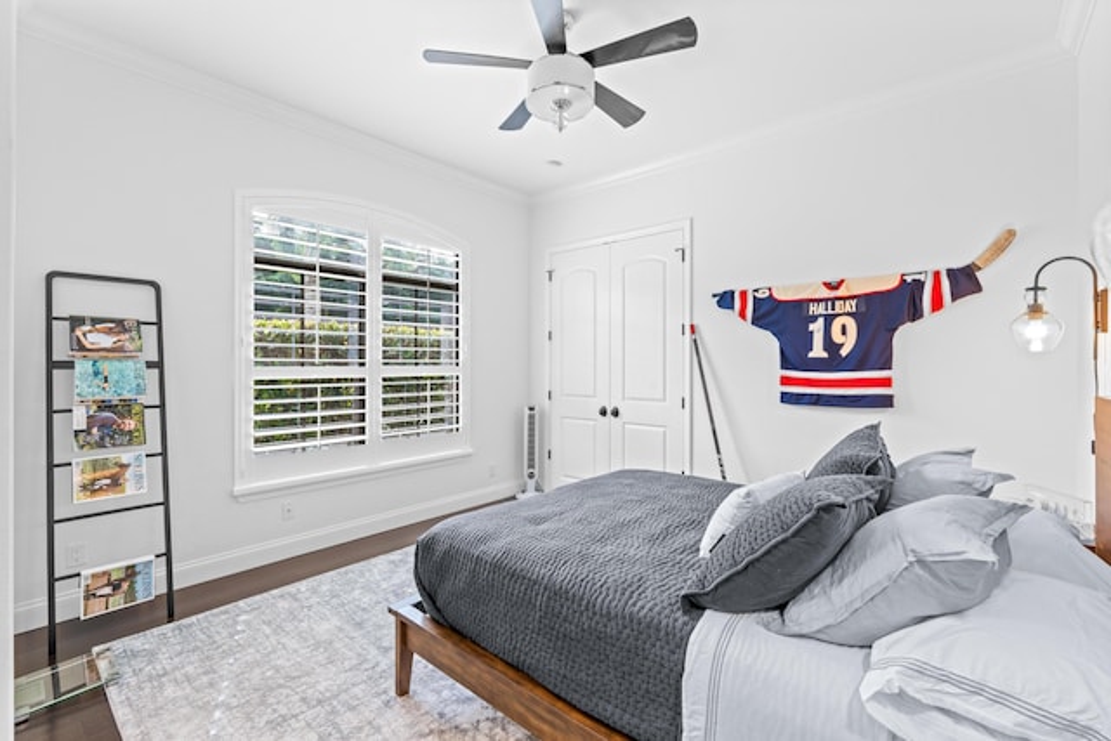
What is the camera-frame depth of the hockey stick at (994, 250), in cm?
281.6
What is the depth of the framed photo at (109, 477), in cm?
260.2
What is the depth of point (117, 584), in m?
2.55
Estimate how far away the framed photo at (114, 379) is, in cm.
260.5
